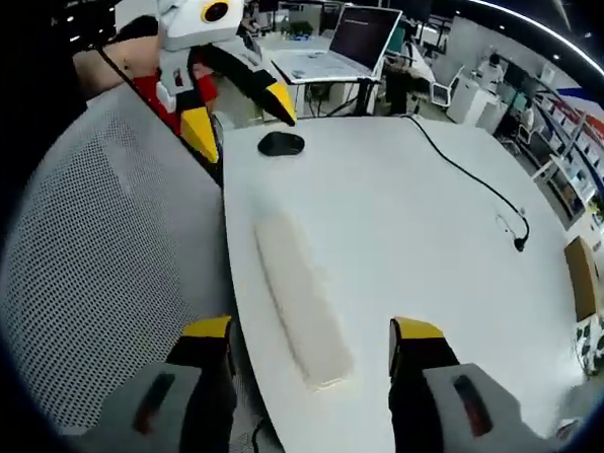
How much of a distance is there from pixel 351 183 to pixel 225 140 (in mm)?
324

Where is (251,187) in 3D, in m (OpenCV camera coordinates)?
(-0.092, -0.070, 0.382)

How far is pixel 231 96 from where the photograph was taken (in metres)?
2.495

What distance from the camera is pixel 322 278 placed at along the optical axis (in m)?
0.286

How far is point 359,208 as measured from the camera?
1.182 ft

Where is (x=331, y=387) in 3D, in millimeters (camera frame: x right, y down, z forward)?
(34, 191, 200)

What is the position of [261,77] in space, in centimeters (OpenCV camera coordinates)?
(-4.1, -14.8, 17.3)

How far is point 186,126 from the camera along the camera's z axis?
0.434 ft

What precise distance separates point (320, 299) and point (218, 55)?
0.315 m

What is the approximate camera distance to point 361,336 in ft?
0.781

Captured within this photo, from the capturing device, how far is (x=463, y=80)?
6.957 feet

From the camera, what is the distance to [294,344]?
23.3 cm

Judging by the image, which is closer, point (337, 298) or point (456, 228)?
point (337, 298)

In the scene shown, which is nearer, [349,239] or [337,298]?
[337,298]

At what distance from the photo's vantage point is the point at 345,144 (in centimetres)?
47.5

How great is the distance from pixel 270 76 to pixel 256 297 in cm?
26.2

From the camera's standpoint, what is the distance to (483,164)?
1.648 ft

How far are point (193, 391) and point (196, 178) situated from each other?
0.321 metres

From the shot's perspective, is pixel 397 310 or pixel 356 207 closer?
pixel 397 310

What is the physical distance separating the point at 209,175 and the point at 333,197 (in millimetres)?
228

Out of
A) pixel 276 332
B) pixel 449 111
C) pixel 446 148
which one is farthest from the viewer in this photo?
pixel 449 111

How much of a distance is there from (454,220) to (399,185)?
13.7 centimetres

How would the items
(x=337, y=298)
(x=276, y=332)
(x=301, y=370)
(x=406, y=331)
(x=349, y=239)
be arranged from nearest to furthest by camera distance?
1. (x=406, y=331)
2. (x=301, y=370)
3. (x=276, y=332)
4. (x=337, y=298)
5. (x=349, y=239)
